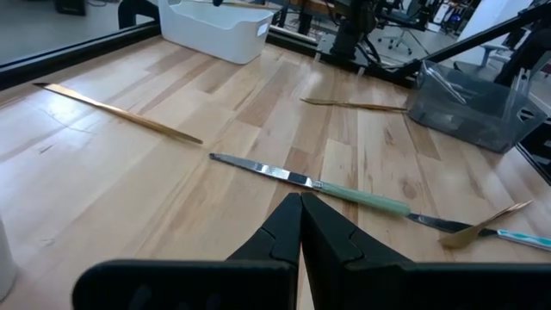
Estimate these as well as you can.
How far do the arm's fingertips sit from the silver blade at pixel [256, 167] in millimeters? A rough figure will do. -> 198
From the fingertips, how would one move along the gripper's axes to arrive at the iridescent blue handle at pixel [535, 239] in millimeters? A rough figure will do. Count right and up and forward as positive. -> [281, -139, 167]
Is the pale green handle at pixel [381, 202] right of the gripper or left of it? -> right
Distance of the pale green handle at pixel [381, 202] from the lens in millimeters? A rough figure will do. -> 293
